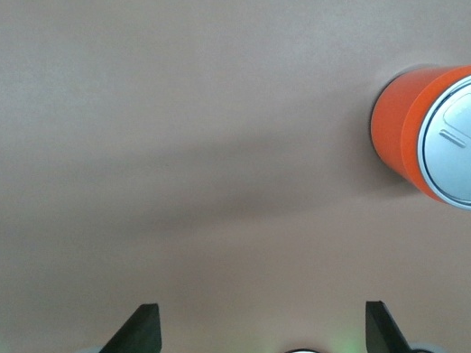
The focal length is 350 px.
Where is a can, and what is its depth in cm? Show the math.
Position in the image: (469, 133)
Edges: (465, 65), (465, 208)
Apparent size = 208 − 65 = 143 px
Physical size ≈ 16.8 cm
Distance from the camera = focal length × physical size / apparent size = 350 × 16.8 / 143 = 41.1 cm
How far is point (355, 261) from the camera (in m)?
0.674
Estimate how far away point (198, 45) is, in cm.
56.8
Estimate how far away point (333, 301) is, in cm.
69.8
